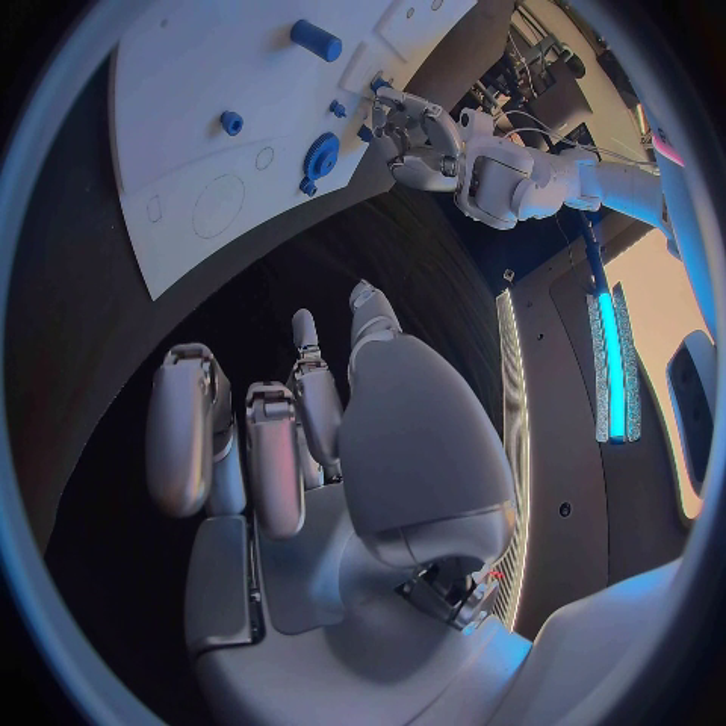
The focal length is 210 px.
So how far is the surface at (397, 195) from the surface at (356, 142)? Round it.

Straight line: 163 cm.

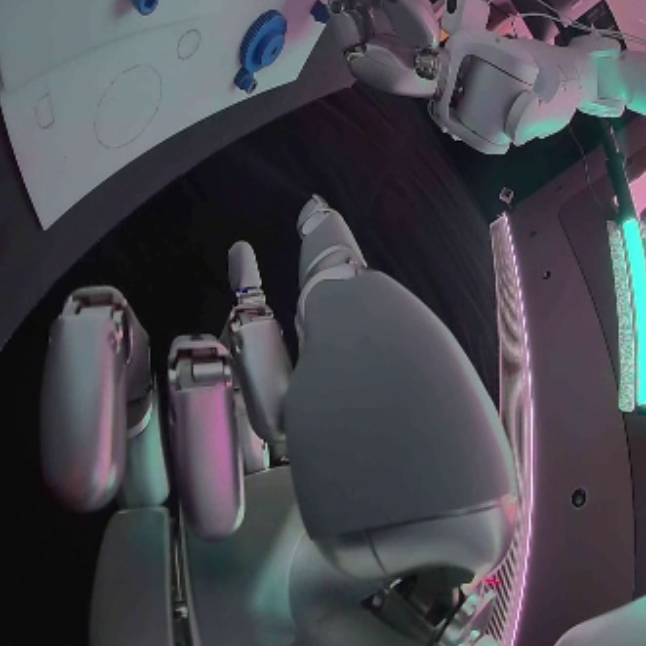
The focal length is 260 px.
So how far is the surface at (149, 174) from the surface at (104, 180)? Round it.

Straight line: 7 cm.

